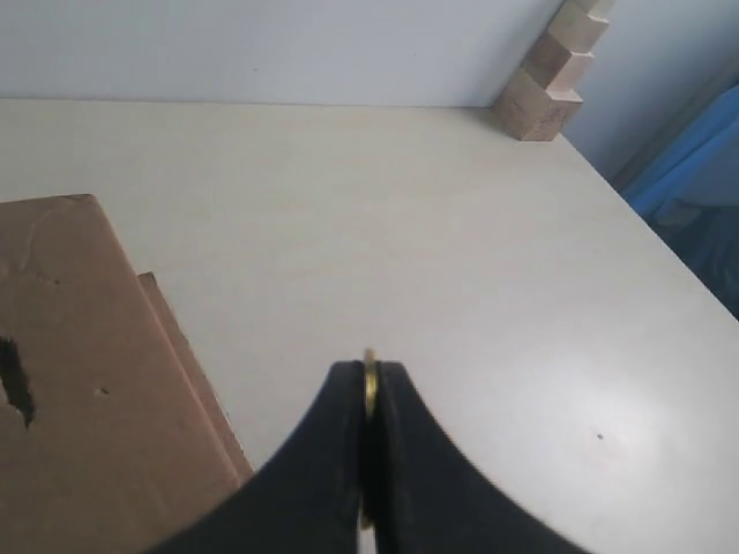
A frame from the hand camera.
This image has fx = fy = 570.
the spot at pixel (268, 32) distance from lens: 57.6 cm
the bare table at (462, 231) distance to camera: 64.8 cm
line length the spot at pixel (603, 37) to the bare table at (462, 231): 48.2 cm
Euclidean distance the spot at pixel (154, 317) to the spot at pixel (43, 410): 6.7 cm
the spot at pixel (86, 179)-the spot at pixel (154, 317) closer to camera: the spot at pixel (154, 317)
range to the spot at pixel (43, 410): 24.5 cm
